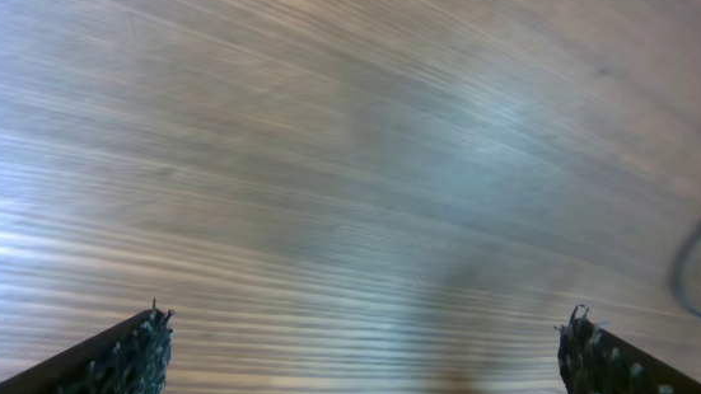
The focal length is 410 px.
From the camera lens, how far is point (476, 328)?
339 millimetres

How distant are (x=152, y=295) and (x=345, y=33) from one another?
177mm

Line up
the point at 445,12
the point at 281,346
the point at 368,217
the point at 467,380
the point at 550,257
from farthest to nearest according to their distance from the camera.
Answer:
the point at 467,380
the point at 550,257
the point at 281,346
the point at 368,217
the point at 445,12

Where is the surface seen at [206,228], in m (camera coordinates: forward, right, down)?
(0.228, -0.078, 0.017)

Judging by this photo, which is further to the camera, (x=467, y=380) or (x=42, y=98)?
(x=467, y=380)

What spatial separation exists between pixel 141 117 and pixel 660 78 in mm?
336

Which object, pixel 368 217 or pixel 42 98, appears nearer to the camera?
pixel 42 98

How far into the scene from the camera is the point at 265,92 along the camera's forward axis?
20.6cm

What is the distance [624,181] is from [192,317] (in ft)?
1.09

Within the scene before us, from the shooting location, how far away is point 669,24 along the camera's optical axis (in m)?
0.26

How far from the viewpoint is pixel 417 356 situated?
33.1 cm

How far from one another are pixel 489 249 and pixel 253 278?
170mm

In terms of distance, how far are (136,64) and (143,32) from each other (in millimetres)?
14

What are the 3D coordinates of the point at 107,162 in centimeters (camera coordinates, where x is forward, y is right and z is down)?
(19.9, -11.4, -1.7)

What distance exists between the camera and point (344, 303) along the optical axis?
282 millimetres

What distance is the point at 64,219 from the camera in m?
0.20

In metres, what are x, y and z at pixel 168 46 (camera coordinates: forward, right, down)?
(0.185, -0.081, -0.067)

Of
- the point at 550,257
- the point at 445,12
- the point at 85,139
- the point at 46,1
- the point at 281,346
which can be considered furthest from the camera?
the point at 550,257

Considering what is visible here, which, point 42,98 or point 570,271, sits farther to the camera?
point 570,271

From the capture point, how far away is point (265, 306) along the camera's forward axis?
263 mm

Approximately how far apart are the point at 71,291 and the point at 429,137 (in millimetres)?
212

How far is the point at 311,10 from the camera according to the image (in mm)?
196

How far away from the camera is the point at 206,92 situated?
0.649ft
